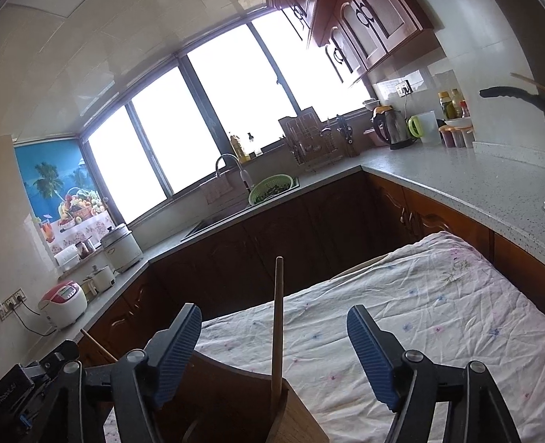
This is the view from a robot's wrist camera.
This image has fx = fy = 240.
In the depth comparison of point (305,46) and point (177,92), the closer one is point (305,46).
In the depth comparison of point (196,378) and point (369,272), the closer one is point (196,378).
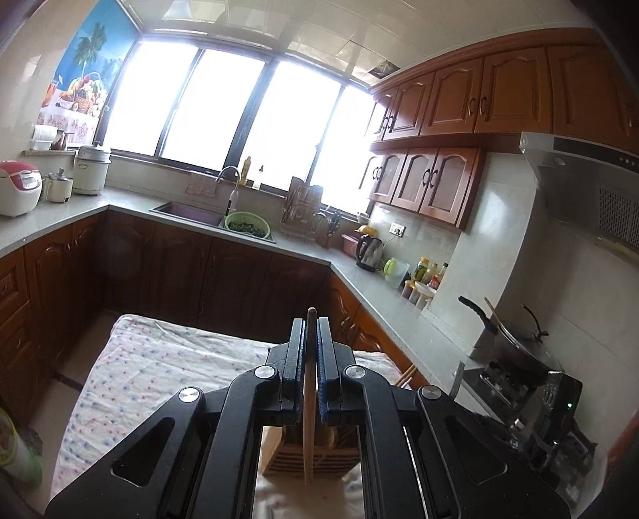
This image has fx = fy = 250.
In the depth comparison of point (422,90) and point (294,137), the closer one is point (422,90).
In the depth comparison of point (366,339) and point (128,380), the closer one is point (128,380).
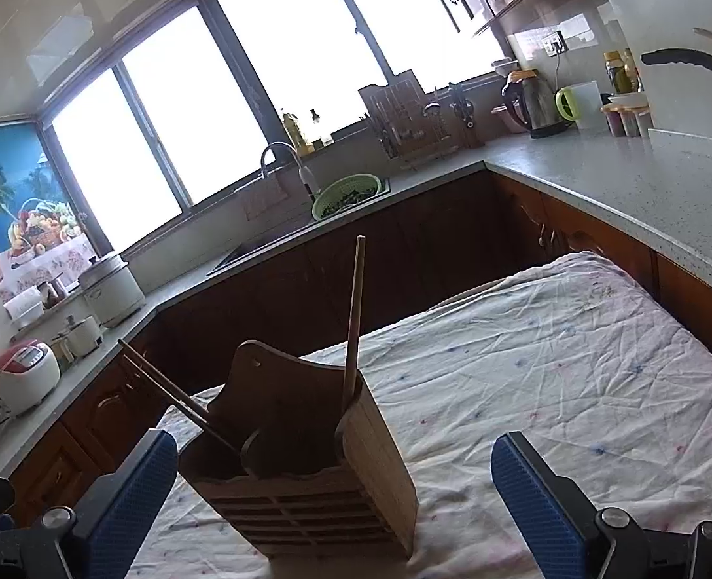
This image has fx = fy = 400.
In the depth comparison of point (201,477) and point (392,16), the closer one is point (201,477).
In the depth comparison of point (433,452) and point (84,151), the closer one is point (433,452).
